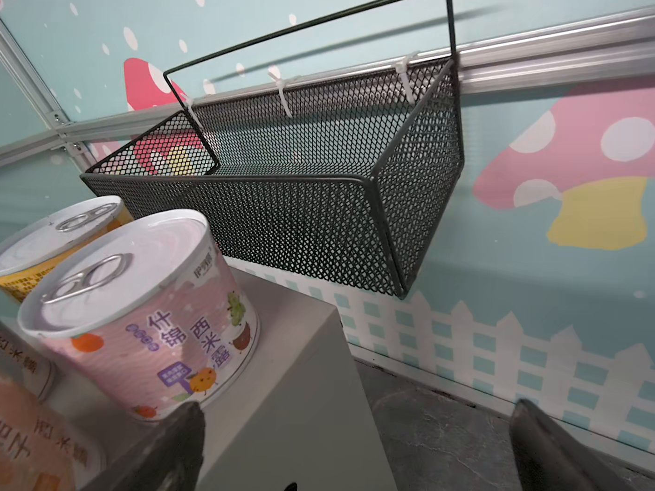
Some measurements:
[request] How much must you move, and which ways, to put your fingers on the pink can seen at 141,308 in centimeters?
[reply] left 7.6cm / up 1.8cm / forward 3.0cm
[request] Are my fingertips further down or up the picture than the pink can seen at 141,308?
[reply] down
